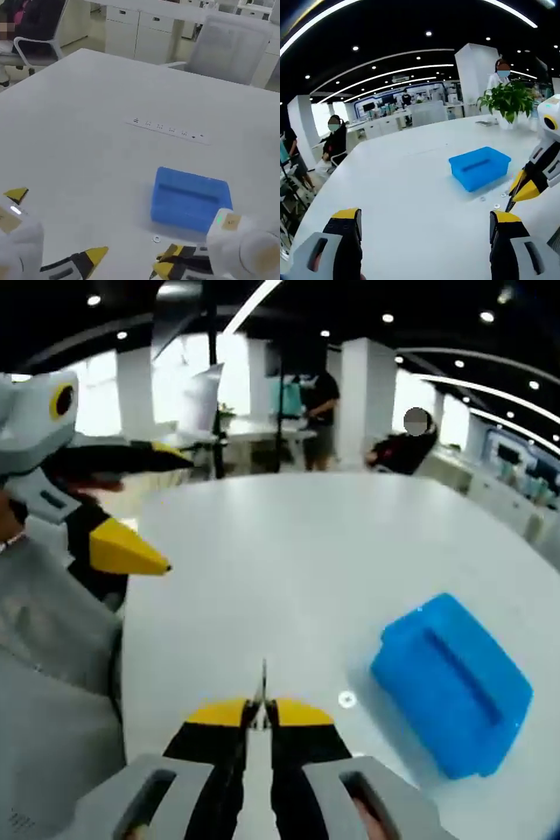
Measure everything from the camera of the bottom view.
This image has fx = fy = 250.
Given the table located at <266, 573> and the blue container located at <453, 683>, return the one closer to the camera.
1: the table 2: the blue container
2
How far back from the lens is the point at <378, 541>?
1: 269 mm 2: 425 mm
2
distance from camera to the point at <413, 525>?
1: 1069 mm 2: 505 mm
2
